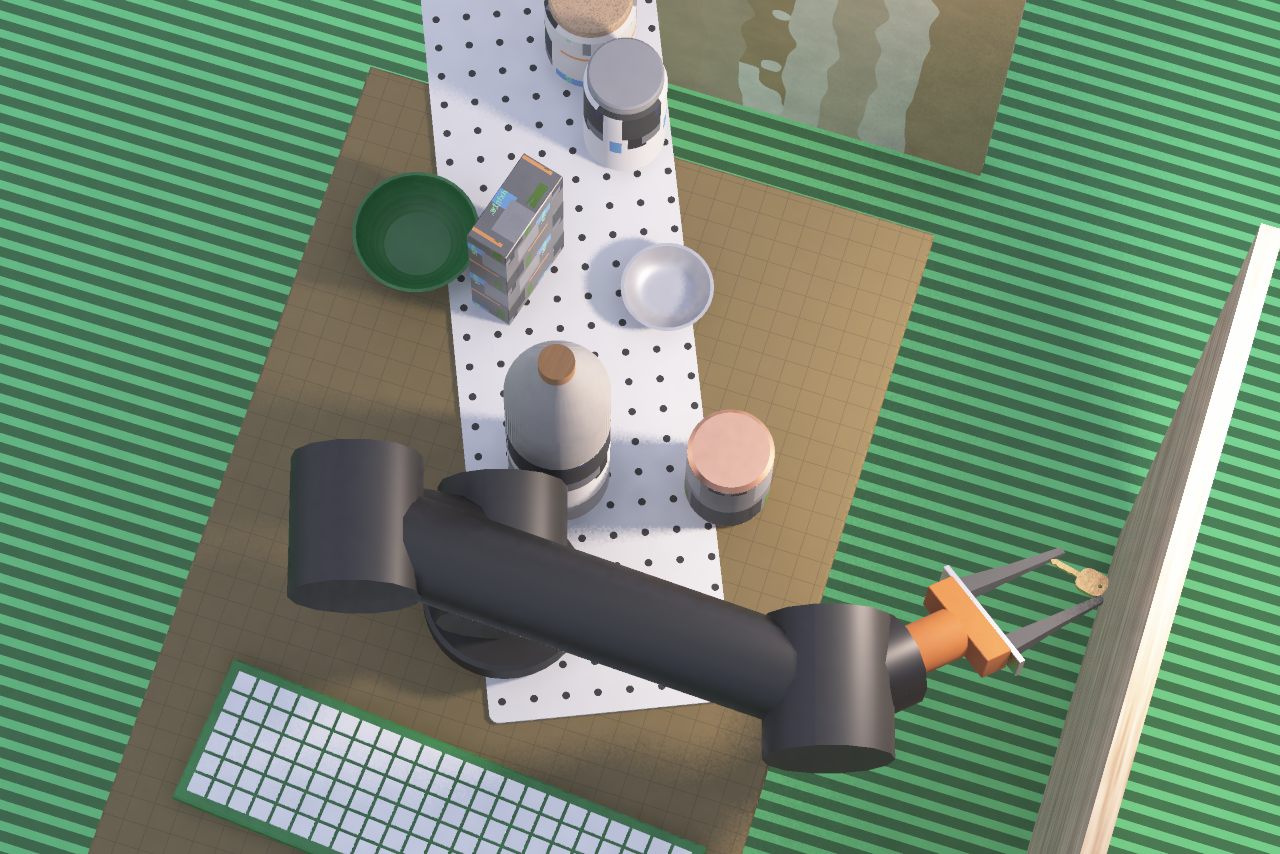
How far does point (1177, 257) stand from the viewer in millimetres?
4470

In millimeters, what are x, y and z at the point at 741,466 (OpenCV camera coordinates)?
(85, 33, 3493)

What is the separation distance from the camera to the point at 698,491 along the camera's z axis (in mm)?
3525

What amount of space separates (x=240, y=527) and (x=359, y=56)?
41.72 inches

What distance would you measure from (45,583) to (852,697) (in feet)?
4.258

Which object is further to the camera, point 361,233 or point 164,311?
point 164,311

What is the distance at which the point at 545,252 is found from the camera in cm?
360.6

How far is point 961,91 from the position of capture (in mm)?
4292

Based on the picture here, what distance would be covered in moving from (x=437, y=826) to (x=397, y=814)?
35mm

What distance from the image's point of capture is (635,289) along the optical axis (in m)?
3.646

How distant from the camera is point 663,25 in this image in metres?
4.373

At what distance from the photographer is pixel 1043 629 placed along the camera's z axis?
3440 mm

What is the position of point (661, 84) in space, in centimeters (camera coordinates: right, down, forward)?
(1.8, -29.3, 355.3)

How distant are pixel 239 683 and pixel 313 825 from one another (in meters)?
0.139

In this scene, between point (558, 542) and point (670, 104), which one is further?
point (670, 104)

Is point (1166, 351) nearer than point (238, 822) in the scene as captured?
No

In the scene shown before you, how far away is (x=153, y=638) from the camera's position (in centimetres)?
433.3
